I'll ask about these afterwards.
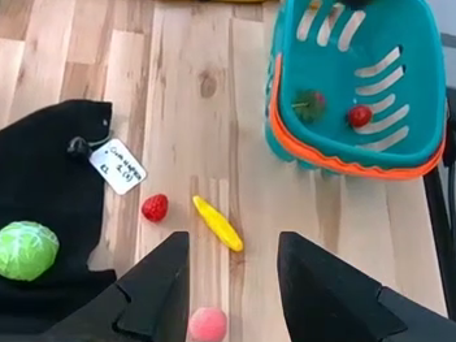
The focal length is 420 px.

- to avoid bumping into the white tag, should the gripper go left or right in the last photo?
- right
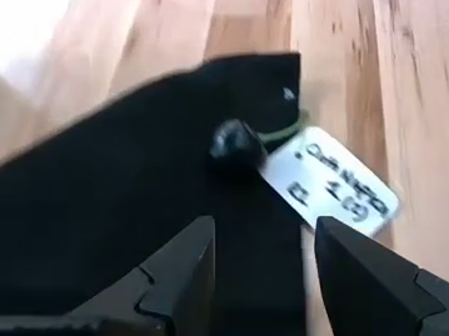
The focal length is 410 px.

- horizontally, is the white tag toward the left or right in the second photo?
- right
